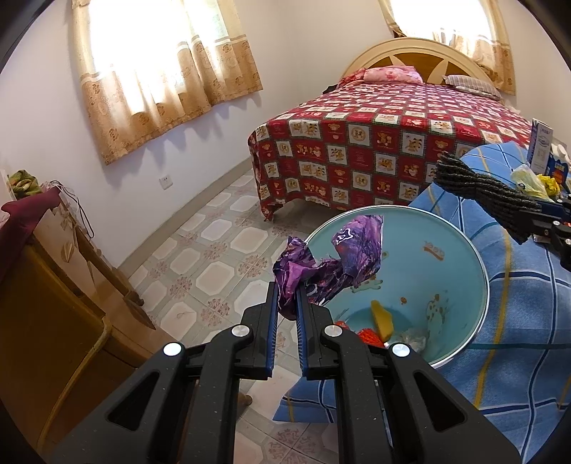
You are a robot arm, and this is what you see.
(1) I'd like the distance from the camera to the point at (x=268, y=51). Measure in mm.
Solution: I'd estimate 1774 millimetres.
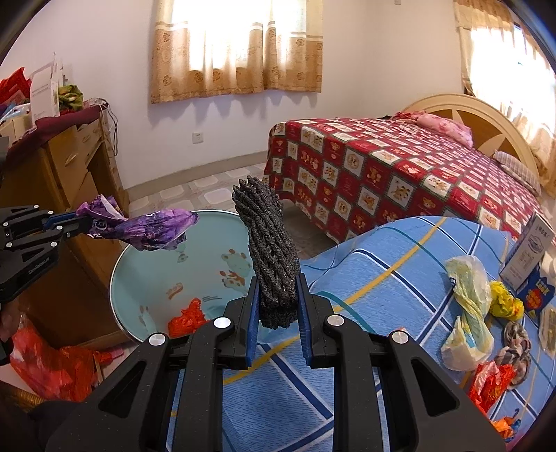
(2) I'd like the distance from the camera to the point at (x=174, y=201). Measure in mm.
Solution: I'd estimate 1448 millimetres.
